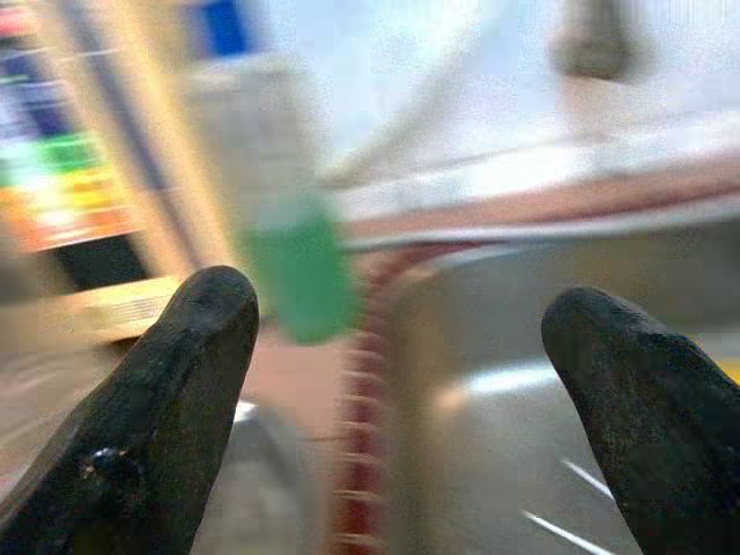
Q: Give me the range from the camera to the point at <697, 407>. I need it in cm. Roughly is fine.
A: 6 centimeters.
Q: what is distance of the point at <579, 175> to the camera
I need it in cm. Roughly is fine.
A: 43 centimeters.
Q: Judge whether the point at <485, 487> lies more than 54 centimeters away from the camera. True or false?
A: False.
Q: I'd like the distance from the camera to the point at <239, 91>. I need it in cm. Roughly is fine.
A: 23 centimeters.
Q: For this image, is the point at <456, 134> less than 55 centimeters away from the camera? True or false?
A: True.
